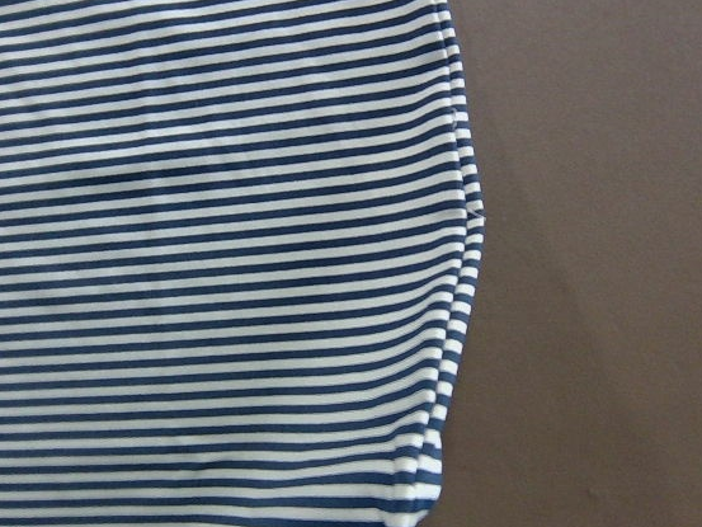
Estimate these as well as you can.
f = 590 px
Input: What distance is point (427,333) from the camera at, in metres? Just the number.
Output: 0.195
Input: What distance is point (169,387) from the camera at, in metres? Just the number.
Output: 0.218
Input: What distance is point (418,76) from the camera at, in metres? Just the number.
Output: 0.215
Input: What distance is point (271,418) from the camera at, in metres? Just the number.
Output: 0.209
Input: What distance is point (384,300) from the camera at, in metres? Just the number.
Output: 0.209
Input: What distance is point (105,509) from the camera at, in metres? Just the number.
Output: 0.212
